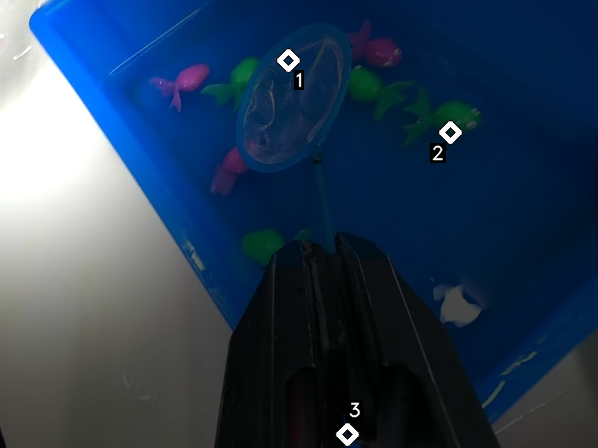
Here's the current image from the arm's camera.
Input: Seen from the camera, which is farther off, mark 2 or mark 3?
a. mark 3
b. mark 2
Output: b
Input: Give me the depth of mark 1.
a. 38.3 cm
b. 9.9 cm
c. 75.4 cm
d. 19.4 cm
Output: d
